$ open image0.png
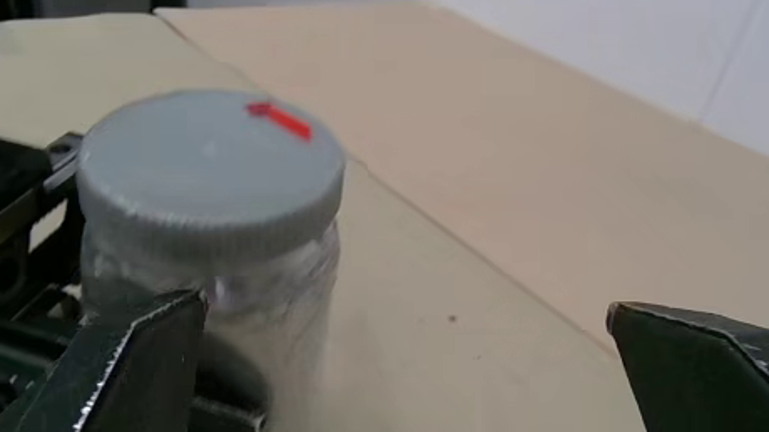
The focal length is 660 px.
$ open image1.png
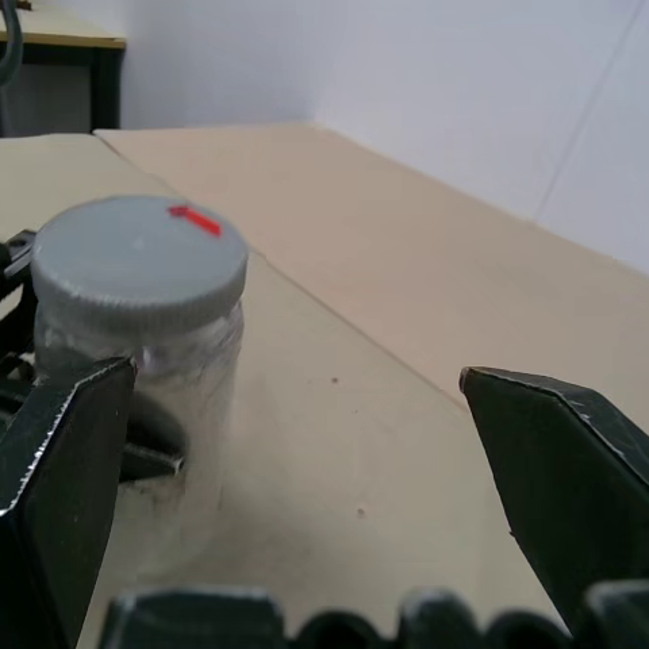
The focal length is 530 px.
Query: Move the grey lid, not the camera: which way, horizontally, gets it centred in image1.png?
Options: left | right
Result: right
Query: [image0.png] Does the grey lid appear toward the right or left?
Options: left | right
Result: left
